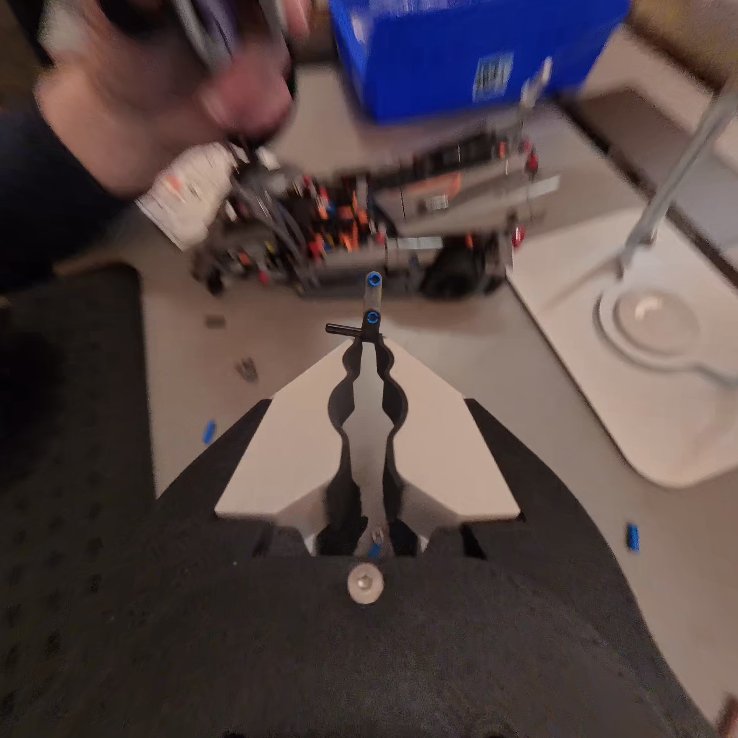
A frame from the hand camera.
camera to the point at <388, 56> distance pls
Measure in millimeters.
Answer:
about 308 millimeters
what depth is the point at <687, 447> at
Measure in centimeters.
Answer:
about 21.9 centimeters
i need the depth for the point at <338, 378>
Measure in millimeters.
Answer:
about 103 millimeters
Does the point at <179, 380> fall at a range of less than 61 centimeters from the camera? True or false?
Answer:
true
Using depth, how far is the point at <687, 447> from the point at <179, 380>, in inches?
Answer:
about 15.2 inches
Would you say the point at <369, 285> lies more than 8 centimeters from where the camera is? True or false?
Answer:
true
